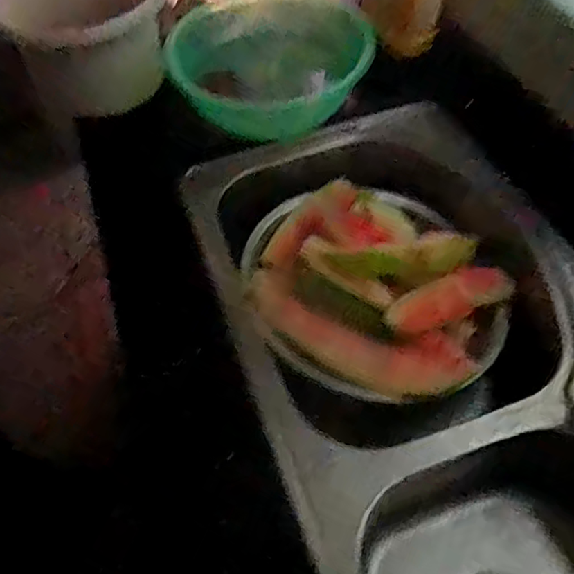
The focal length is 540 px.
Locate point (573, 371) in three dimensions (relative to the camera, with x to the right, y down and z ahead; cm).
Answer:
(31.0, 9.2, 59.6)

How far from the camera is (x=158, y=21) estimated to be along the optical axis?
0.82 meters

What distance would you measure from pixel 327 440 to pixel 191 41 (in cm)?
60.5

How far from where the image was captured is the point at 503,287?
69.9 centimetres

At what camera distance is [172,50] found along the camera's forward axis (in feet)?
2.57

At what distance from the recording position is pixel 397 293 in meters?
0.69

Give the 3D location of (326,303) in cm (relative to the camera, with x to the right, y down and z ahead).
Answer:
(5.0, 2.1, 67.9)

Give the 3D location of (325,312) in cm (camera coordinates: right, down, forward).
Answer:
(4.8, 3.2, 67.7)

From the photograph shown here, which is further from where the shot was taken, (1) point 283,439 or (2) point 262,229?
(2) point 262,229

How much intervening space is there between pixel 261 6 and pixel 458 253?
482 mm

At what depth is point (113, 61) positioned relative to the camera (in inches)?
32.03

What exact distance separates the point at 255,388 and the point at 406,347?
0.20 m

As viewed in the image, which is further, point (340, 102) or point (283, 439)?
point (340, 102)

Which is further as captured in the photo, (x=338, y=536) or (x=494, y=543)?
(x=494, y=543)

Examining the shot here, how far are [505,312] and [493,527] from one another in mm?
279

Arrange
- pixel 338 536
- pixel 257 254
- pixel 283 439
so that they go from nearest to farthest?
pixel 338 536
pixel 283 439
pixel 257 254

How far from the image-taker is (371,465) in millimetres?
558

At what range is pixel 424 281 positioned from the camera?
702 millimetres

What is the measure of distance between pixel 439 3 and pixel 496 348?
1.656 feet

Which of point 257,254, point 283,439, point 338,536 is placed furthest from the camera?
point 257,254

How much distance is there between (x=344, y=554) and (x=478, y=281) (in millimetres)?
380

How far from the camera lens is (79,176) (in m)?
0.74

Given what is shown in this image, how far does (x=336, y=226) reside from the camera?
2.383ft
